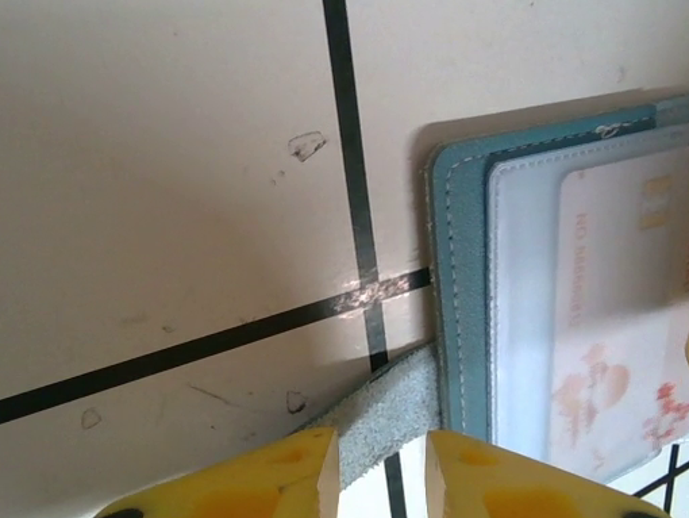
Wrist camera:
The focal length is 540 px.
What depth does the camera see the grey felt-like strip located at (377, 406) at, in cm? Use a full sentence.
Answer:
From the look of it, the grey felt-like strip located at (377, 406) is 10.9 cm from the camera.
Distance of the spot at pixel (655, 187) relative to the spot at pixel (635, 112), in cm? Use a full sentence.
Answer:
In the real scene, the spot at pixel (635, 112) and the spot at pixel (655, 187) are separated by 1.7 cm, point to point.
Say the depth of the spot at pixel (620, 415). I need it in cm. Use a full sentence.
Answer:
The photo places the spot at pixel (620, 415) at a depth of 13.3 cm.
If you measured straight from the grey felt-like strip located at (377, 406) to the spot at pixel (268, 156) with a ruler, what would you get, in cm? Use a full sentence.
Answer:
distance from the grey felt-like strip located at (377, 406) to the spot at pixel (268, 156) is roughly 5.5 cm
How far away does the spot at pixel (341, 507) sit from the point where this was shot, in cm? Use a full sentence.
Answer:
The spot at pixel (341, 507) appears at a camera distance of 11.6 cm.
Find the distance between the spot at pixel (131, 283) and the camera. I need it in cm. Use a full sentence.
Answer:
From the viewpoint of this photo, the spot at pixel (131, 283) is 8.5 cm away.
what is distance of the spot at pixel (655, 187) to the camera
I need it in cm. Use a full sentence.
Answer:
Seen from the camera, the spot at pixel (655, 187) lies at a depth of 11.5 cm.
